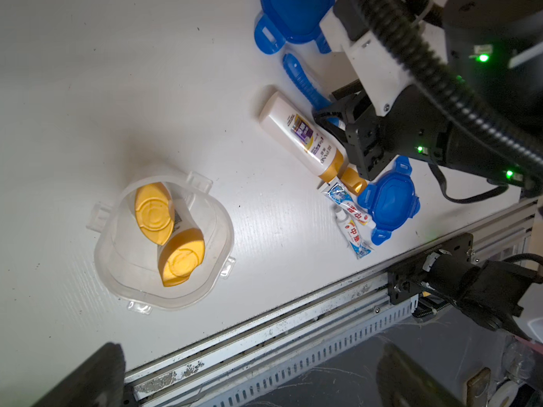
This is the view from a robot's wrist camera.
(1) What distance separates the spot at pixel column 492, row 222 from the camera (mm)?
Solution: The depth of the spot at pixel column 492, row 222 is 540 millimetres.
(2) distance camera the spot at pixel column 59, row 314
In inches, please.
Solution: The camera sees the spot at pixel column 59, row 314 at a depth of 9.8 inches.
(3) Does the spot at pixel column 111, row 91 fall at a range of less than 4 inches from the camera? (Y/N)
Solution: N.
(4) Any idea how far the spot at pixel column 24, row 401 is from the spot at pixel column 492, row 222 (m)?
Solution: As the crow flies, the spot at pixel column 24, row 401 to the spot at pixel column 492, row 222 is 0.768 metres.
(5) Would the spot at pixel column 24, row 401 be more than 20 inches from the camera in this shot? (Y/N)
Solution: N.
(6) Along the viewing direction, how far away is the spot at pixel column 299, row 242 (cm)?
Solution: From the lens, the spot at pixel column 299, row 242 is about 35.8 centimetres away.
